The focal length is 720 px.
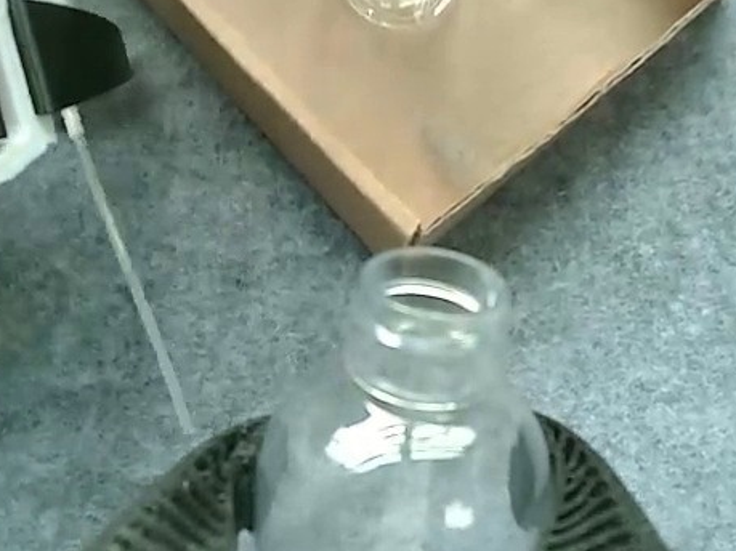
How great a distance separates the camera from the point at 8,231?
211 millimetres

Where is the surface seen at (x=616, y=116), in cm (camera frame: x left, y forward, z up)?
(-8.0, 23.3, 5.1)

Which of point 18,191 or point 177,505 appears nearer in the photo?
point 177,505

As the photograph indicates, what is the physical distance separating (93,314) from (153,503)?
0.400 feet

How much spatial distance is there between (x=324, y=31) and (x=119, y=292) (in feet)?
0.335

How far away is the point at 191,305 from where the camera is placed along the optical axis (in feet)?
0.690

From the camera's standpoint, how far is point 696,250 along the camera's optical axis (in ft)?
0.736

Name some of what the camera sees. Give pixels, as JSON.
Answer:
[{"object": "clear plastic bottle", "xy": [404, 508]}]

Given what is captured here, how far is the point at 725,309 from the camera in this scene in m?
0.221

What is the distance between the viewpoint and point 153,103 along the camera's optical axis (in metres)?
0.223

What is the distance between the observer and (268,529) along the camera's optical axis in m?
0.110

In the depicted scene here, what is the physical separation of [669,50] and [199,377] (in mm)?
182

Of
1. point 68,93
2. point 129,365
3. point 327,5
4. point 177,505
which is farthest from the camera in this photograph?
point 327,5

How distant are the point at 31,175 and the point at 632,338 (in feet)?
0.606

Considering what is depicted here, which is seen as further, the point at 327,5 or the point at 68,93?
the point at 327,5

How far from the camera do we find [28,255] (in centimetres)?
21.0

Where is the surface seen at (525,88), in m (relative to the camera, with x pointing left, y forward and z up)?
(-0.050, 0.230, 0.059)

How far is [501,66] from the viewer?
231mm
